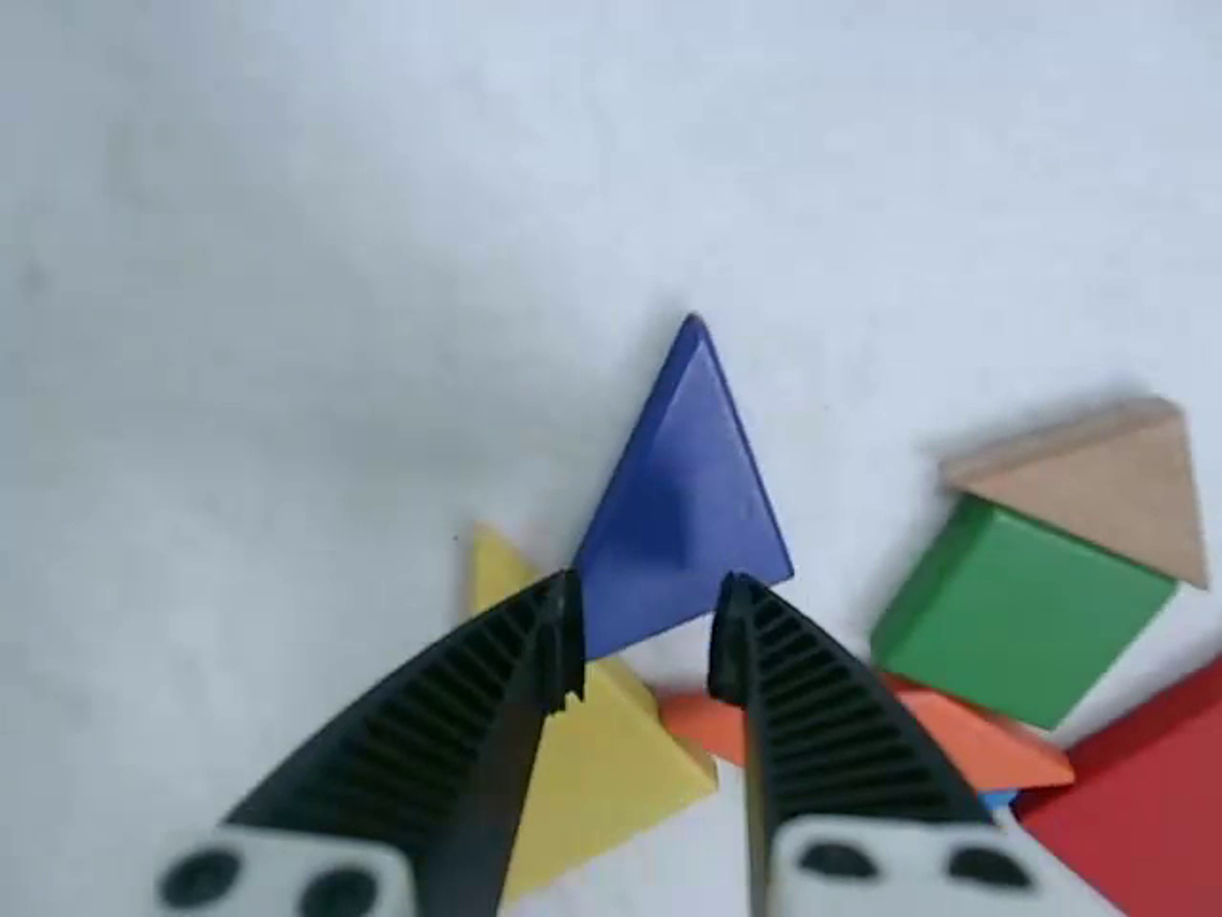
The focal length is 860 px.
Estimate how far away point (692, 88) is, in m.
0.119
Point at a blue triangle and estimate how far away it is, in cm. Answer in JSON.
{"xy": [678, 490], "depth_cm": 14.4}
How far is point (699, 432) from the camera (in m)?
0.139
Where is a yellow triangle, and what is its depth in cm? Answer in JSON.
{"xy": [594, 755], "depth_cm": 16.9}
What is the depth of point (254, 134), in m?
0.124
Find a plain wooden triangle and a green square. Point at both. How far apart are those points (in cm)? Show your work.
Plain wooden triangle: at (1100, 478), depth ≈ 13.6 cm
Green square: at (1024, 612), depth ≈ 14.6 cm
Offset across the image ≈ 2.4 cm
Depth offset = 14.6 − 13.6 = 1.0 cm
Total distance = √(offset across the image² + depth offset²) = √(2.4² + 1.0²) = 2.6 cm
